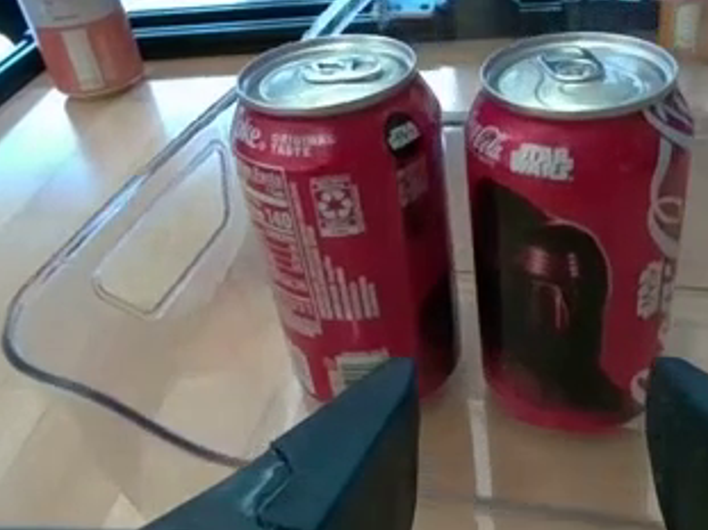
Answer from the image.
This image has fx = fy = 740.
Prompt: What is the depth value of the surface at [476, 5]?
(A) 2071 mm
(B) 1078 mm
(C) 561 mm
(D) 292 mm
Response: (C) 561 mm

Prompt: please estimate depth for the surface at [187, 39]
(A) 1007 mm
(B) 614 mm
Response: (B) 614 mm

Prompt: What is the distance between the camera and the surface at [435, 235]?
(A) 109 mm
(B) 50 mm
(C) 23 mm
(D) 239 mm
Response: (D) 239 mm

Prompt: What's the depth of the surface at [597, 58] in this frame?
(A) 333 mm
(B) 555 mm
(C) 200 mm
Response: (C) 200 mm

